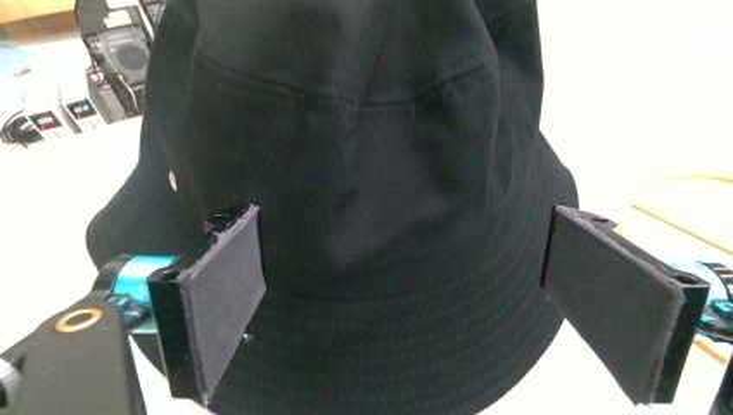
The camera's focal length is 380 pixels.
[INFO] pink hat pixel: not in view
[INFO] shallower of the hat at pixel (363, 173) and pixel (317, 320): the hat at pixel (363, 173)
